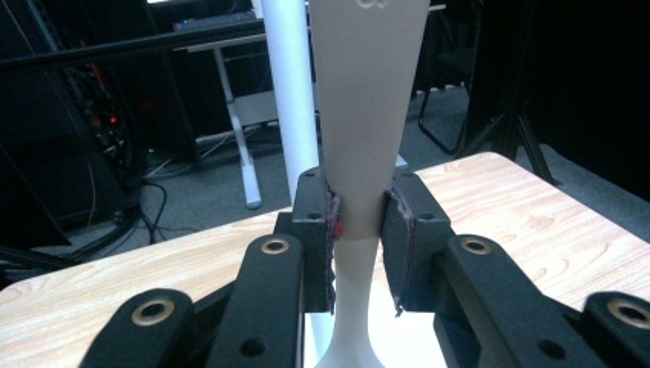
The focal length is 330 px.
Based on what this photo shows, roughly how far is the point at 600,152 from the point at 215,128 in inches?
75.66

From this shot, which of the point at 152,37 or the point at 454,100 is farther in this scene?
the point at 454,100

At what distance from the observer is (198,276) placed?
1.407ft

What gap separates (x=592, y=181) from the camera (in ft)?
4.80

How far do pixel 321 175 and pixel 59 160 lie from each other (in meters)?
1.54

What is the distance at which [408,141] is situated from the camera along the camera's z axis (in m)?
1.84

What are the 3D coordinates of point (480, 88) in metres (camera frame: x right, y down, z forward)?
(0.634, -0.392, 1.351)

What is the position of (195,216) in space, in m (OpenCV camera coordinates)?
(-0.572, 0.144, 1.467)

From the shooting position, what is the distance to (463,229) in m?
0.46

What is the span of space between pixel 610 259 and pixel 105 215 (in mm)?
1656

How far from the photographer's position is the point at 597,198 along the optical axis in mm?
1370

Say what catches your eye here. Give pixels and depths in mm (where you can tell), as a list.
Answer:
- handle [368,108]: 72 mm
- white pole [290,100]

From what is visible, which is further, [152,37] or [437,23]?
[437,23]

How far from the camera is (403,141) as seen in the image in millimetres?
1852

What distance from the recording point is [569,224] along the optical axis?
0.45 metres

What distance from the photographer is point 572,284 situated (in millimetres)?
372

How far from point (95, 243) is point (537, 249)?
4.935 feet
